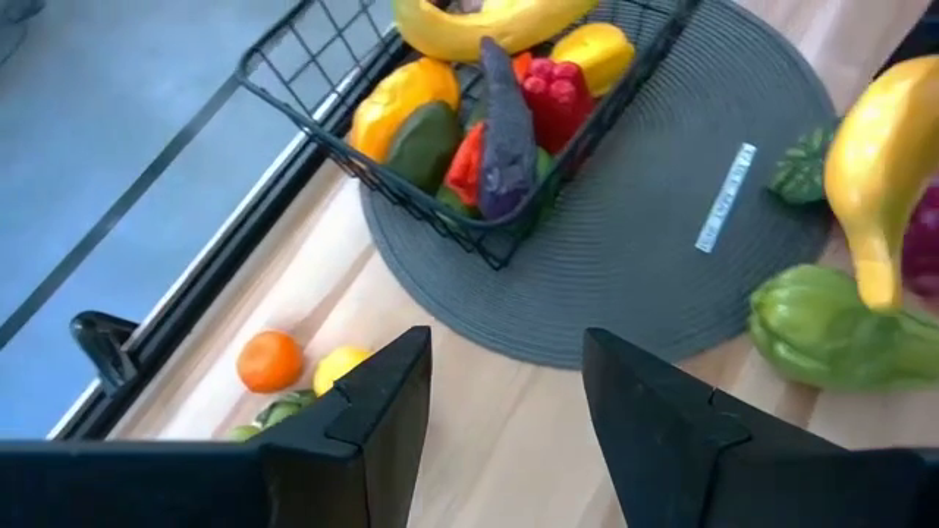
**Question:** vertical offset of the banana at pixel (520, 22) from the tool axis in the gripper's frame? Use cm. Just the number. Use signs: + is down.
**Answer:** -11.0

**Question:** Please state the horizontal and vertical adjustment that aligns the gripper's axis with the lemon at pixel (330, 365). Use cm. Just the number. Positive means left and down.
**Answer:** [10.1, 10.7]

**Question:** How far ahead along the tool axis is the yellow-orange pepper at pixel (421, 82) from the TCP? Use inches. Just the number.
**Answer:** 11.7

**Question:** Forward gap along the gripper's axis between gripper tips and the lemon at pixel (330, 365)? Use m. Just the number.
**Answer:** 0.167

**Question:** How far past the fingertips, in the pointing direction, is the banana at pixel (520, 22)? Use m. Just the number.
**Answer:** 0.315

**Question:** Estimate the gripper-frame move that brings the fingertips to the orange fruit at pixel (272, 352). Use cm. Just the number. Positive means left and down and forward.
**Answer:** [15.0, 11.1, 19.1]

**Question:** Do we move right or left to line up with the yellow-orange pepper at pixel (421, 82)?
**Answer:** left

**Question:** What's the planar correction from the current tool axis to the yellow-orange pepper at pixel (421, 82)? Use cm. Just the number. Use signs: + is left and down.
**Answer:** [5.1, -6.5]

